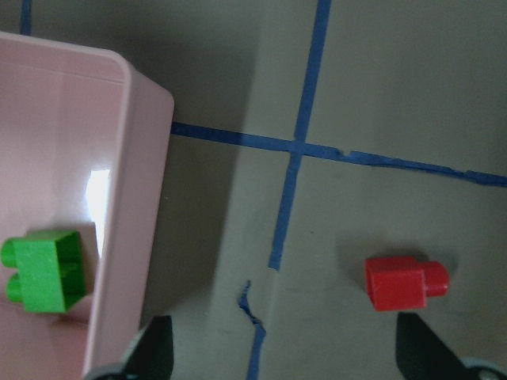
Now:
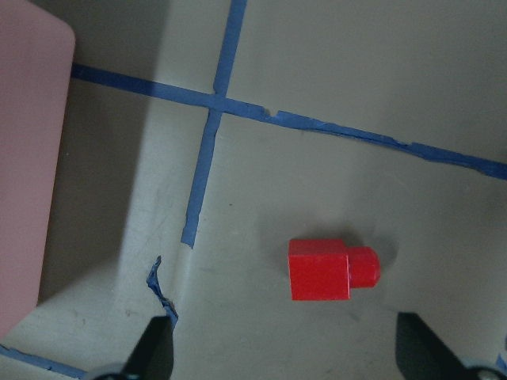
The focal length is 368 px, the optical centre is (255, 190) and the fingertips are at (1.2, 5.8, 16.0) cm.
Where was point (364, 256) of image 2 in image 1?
[435, 270]
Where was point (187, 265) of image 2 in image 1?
[274, 287]
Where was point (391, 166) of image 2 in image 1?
[450, 191]
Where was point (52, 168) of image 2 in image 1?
[156, 211]
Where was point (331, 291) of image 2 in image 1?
[409, 302]
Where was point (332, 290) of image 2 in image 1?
[410, 300]
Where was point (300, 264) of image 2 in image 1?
[382, 281]
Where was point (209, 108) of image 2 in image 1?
[291, 152]
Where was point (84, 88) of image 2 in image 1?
[180, 141]
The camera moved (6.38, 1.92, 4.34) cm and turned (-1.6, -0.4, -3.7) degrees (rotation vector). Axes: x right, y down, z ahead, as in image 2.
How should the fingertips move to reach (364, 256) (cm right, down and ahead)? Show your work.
In image 1: (435, 270)
Lens distortion: small
With the camera's turn undone = (435, 270) rotated by (1.6, 0.4, 3.7) degrees = (432, 271)
Disparity in x = 432 - 364 = 68 px
Pixels from centre = 432 - 255 = 177 px
Depth = (focal length * move right - pixels from centre * move ahead) / disparity = (368 * 6.38 - 177 * 4.34) / 68 = (2347.84 - 768.18) / 68 = 1579.66 / 68 = 23.2 cm
Right of the camera = (x - centre x) * depth / focal length = (364 - 255) * 23.2 / 368 = 6.9 cm
Down from the camera = (y - centre y) * depth / focal length = (256 - 190) * 23.2 / 368 = 4.2 cm
Offset = (right, down, depth) - fingertips = (6.9, 4.2, 23.2) - (1.2, 5.8, 16.0) = (5.7, -1.6, 7.2) cm
Between the fingers? no
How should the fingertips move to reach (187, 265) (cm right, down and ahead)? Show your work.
In image 1: (274, 287)
Lens distortion: small
With the camera's turn undone = (274, 287) rotated by (1.6, 0.4, 3.7) degrees = (271, 277)
Disparity in x = 271 - 187 = 84 px
Pixels from centre = 271 - 255 = 16 px
Depth = (focal length * move right - pixels from centre * move ahead) / disparity = (368 * 6.38 - 16 * 4.34) / 84 = (2347.84 - 69.44) / 84 = 2278.4 / 84 = 27.1 cm
Right of the camera = (x - centre x) * depth / focal length = (187 - 255) * 27.1 / 368 = -5.0 cm
Down from the camera = (y - centre y) * depth / focal length = (265 - 190) * 27.1 / 368 = 5.5 cm
Offset = (right, down, depth) - fingertips = (-5.0, 5.5, 27.1) - (1.2, 5.8, 16.0) = (-6.2, -0.3, 11.1) cm
Between the fingers? no
